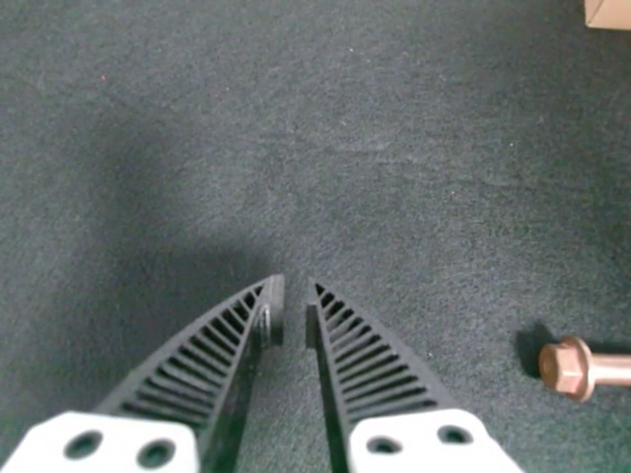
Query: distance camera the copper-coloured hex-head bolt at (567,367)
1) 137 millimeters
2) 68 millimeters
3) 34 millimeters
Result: 1)
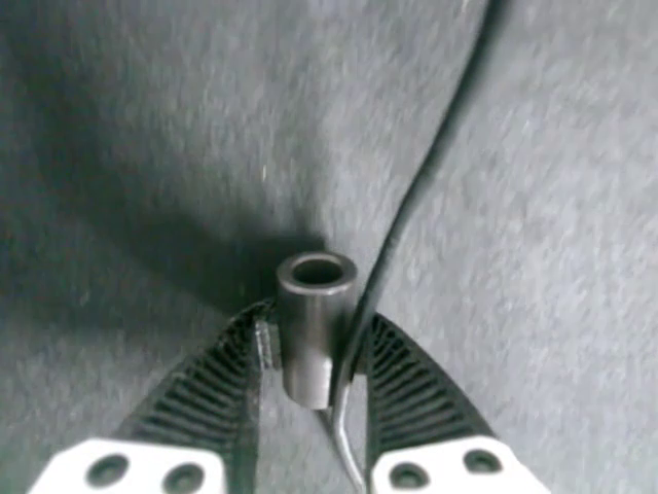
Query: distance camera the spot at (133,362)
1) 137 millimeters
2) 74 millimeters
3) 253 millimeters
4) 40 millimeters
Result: 1)
